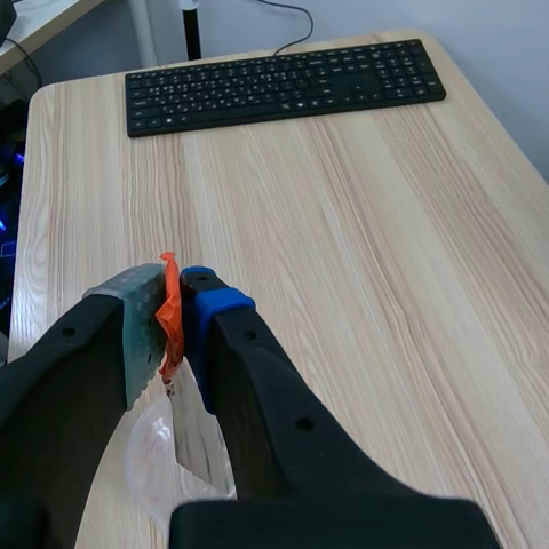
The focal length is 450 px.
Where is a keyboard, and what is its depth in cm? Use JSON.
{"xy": [394, 73], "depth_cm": 59.8}
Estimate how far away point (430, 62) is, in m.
0.60
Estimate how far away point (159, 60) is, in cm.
109.3
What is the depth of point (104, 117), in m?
0.60
